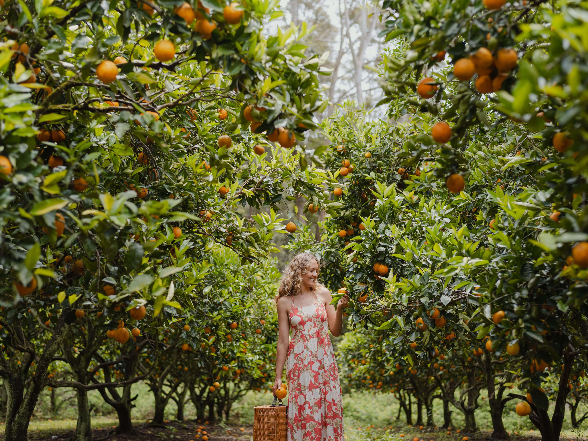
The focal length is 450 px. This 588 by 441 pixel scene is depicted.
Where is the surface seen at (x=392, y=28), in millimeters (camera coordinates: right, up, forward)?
(404, 789, 1827)

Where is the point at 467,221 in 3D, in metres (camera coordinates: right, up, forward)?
(1.46, -0.01, 3.74)

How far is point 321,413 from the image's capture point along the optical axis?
9.97ft

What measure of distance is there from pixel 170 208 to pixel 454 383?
24.4ft

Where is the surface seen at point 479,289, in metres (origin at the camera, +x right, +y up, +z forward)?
(0.77, -0.29, 1.85)

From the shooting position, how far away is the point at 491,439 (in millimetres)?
5262

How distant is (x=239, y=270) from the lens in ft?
18.1

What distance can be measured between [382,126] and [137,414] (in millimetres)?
9687

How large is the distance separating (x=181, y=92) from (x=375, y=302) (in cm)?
188

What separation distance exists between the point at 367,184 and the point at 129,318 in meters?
2.85

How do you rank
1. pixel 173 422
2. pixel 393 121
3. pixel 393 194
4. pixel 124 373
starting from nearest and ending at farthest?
pixel 393 194
pixel 124 373
pixel 173 422
pixel 393 121

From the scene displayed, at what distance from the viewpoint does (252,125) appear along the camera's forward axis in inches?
74.9

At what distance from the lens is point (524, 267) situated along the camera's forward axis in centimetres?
173

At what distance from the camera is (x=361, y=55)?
1479 cm

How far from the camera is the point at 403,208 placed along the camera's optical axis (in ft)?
10.6

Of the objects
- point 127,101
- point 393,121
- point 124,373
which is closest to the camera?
point 127,101

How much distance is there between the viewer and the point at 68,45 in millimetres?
2376

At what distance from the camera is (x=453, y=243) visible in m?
2.43

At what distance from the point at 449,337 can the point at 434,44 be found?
2092 millimetres

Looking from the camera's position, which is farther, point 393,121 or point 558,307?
point 393,121

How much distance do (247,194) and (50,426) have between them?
670cm
